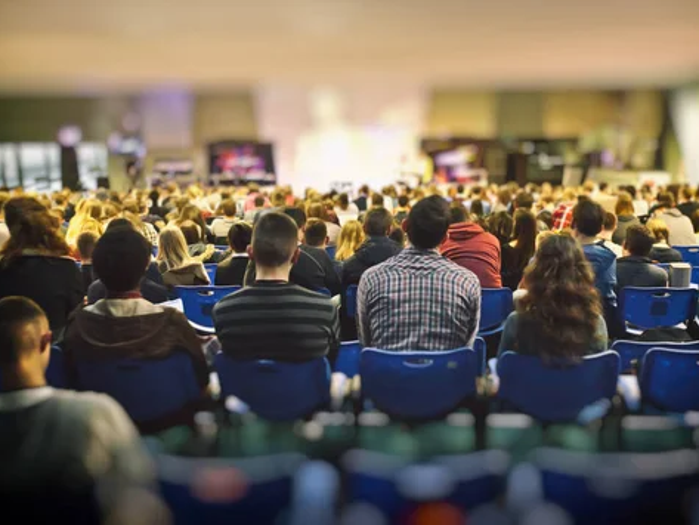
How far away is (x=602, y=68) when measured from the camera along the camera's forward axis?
45.2 feet

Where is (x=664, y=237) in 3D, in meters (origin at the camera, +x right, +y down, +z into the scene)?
(2.68, -0.21, 6.16)

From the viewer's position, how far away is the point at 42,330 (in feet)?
7.46

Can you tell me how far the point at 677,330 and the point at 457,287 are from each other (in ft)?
5.32

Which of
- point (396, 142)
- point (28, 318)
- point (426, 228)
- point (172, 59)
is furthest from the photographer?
point (396, 142)

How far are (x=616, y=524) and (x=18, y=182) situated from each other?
23789 mm

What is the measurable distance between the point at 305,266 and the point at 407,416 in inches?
70.7

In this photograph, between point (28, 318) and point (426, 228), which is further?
point (426, 228)

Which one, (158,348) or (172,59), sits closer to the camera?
(158,348)

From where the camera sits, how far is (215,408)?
3182 millimetres

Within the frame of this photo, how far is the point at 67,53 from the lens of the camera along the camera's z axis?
34.0 ft

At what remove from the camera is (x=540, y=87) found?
73.1 feet

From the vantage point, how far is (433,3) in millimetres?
5956

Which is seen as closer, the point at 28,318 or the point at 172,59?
the point at 28,318

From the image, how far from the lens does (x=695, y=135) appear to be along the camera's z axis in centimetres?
2000

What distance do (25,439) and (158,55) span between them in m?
9.43

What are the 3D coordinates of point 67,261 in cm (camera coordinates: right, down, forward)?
(-149, -1, 387)

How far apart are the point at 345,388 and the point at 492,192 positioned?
34.6ft

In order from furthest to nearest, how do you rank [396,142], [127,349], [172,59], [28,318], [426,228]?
[396,142]
[172,59]
[426,228]
[127,349]
[28,318]

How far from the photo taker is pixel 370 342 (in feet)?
11.3

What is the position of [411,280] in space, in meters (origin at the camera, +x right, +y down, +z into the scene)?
(0.28, 0.08, 3.29)

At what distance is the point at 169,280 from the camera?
510cm

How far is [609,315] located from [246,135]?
779 inches
